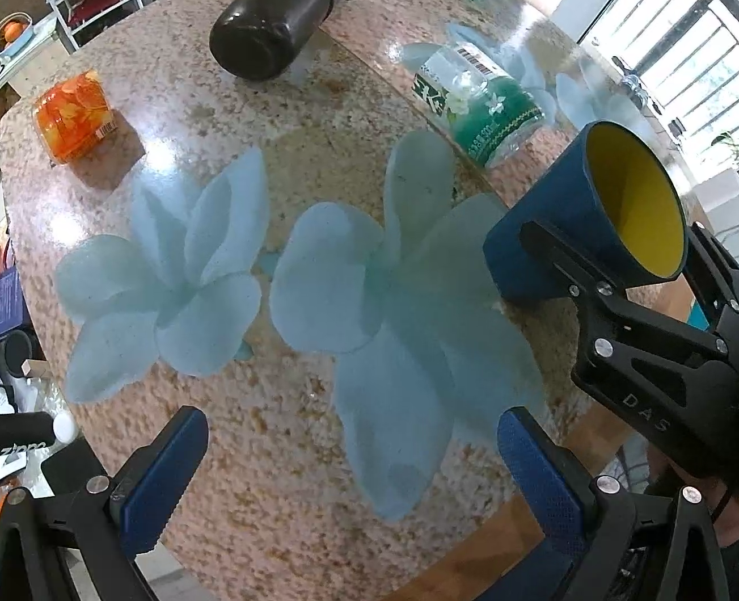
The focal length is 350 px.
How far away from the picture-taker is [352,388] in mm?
191

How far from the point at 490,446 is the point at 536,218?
0.141 m

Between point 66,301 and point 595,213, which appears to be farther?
point 66,301

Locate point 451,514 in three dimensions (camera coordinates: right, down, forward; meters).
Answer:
(0.053, 0.133, 0.185)

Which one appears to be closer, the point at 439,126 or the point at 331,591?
the point at 331,591

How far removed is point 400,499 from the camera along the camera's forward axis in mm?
183

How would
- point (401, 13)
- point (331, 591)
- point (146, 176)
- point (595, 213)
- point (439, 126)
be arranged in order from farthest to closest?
point (401, 13) > point (439, 126) > point (146, 176) > point (331, 591) > point (595, 213)

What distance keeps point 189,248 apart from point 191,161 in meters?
0.065

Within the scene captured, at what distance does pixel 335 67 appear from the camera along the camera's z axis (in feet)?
0.767

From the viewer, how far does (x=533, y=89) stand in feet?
0.871

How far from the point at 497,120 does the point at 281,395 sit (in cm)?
20.4

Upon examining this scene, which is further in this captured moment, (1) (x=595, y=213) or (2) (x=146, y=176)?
(2) (x=146, y=176)

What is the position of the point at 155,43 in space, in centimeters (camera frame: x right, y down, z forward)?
(-20.4, -25.2, 22.0)

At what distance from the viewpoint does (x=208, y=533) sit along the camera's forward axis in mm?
161

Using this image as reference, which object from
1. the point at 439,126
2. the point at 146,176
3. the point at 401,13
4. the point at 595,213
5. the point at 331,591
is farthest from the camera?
the point at 401,13

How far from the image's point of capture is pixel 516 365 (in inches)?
8.21

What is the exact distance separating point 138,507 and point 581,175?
173 mm

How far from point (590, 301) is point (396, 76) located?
23.1 centimetres

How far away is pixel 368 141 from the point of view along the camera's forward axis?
22.3 centimetres

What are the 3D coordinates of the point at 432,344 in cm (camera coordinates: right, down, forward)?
(3.7, 2.6, 20.3)

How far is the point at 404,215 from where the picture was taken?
21.5 cm

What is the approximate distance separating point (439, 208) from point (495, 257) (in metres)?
0.049

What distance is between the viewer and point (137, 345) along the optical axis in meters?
0.176
